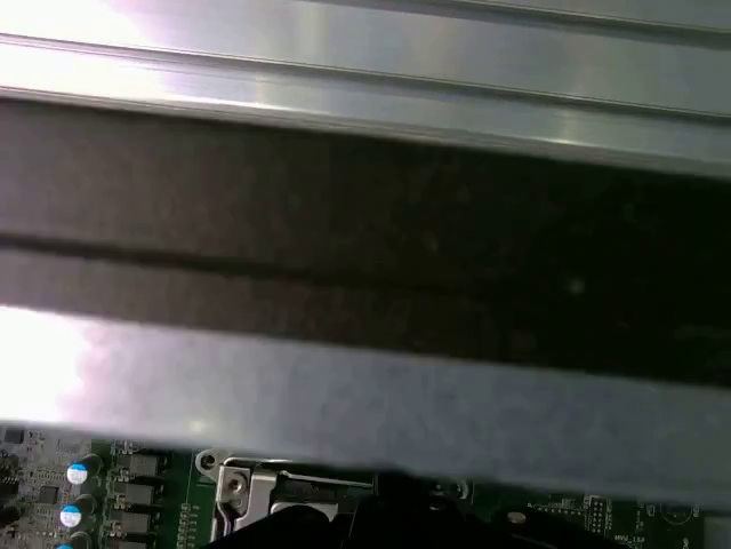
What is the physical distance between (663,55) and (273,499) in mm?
239

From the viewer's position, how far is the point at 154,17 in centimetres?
19.8

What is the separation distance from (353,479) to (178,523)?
68 mm

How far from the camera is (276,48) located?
0.198 meters

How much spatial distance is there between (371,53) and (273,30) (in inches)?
1.75

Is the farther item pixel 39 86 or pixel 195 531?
pixel 39 86

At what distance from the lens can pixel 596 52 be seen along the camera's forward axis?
0.630 feet

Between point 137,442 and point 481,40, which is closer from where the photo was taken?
point 137,442

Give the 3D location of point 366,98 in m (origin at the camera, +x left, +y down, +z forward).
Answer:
(-0.001, -0.080, 0.197)

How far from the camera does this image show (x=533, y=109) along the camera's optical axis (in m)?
0.197

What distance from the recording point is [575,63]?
0.193m

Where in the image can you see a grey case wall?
[366, 400]

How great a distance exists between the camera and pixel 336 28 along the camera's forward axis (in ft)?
0.644

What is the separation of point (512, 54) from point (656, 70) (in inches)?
2.41

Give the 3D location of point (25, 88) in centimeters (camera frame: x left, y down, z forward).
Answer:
(15.0, -8.5, 19.9)

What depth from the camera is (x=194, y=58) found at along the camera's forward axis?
0.199 meters

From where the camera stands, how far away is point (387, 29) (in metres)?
0.196
